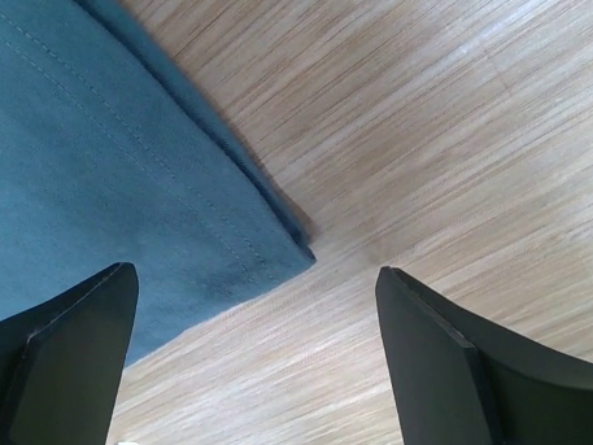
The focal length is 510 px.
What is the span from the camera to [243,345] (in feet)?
0.61

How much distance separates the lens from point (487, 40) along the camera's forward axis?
0.12 meters

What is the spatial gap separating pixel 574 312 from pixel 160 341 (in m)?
0.14

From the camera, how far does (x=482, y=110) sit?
0.13 metres

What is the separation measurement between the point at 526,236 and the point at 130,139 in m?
0.12

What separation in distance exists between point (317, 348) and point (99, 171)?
9.8 cm

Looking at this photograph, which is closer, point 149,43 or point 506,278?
point 149,43

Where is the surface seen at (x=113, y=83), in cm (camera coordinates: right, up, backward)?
(-4.6, 3.5, -12.3)

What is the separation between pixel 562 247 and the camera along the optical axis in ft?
0.52

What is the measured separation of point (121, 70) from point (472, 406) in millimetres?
105

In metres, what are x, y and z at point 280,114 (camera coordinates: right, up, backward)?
(-0.004, 0.028, -0.131)

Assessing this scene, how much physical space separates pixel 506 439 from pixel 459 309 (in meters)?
0.04

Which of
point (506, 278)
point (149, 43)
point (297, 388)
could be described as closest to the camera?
point (149, 43)

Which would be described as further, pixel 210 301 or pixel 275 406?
pixel 275 406

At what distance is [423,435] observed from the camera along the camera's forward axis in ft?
0.36

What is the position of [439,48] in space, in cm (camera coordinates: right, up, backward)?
(3.4, 4.1, -12.1)

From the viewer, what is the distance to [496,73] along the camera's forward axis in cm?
12.5

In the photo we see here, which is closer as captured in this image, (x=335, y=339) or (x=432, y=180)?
(x=432, y=180)

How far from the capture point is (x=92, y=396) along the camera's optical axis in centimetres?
11.1

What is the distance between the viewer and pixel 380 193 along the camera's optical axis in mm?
146

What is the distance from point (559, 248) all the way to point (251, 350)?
0.353ft

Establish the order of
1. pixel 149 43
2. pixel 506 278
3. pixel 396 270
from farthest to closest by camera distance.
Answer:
pixel 506 278 → pixel 396 270 → pixel 149 43

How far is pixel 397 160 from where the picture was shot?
0.457 feet
